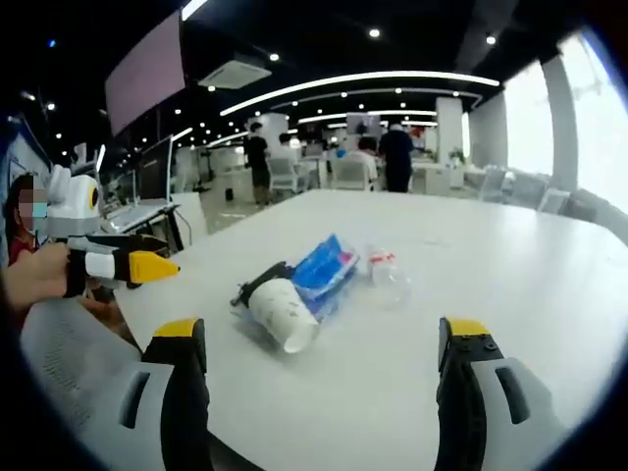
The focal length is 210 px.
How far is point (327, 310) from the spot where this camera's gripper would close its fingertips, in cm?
18.6

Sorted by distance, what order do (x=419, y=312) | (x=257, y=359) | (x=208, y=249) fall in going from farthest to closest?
(x=208, y=249) > (x=419, y=312) > (x=257, y=359)

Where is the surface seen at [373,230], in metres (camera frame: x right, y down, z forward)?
(0.164, -0.003, 0.614)

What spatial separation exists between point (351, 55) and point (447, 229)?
12.357 ft

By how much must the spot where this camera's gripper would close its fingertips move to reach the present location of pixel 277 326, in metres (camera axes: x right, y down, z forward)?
(-0.060, 0.055, 0.092)

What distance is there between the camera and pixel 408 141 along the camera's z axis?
92.43 inches

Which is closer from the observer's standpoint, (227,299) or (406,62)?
(227,299)

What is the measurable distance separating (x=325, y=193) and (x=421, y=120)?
6.039 m

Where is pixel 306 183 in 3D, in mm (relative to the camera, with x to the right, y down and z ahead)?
(-201, -761, 3315)

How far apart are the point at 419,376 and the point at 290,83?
4988 millimetres

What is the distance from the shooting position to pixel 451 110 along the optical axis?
13.357 feet

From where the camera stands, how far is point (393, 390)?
0.563 ft

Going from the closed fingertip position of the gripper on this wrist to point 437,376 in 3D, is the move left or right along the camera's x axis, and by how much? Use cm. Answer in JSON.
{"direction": "right", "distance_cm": 12.9}

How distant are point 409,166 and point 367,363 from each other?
9.086 ft

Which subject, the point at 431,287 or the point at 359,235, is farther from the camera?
the point at 359,235

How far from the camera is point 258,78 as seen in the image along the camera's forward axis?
2842 mm

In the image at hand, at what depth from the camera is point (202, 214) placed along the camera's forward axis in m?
1.946

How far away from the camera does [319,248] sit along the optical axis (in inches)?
15.55

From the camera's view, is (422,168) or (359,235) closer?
(359,235)

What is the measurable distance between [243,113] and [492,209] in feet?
19.916

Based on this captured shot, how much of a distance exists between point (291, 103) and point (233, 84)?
268.0 cm

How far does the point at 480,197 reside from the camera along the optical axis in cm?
191.2

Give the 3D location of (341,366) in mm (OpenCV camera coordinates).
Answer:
(28, 166, 215)

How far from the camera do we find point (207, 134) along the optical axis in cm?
473.1

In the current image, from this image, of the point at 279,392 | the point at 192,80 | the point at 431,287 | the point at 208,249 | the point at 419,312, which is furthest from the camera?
the point at 192,80

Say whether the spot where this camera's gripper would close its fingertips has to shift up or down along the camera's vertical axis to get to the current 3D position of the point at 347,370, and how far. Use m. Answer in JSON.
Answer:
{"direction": "down", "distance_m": 0.112}

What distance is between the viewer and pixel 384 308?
0.305m
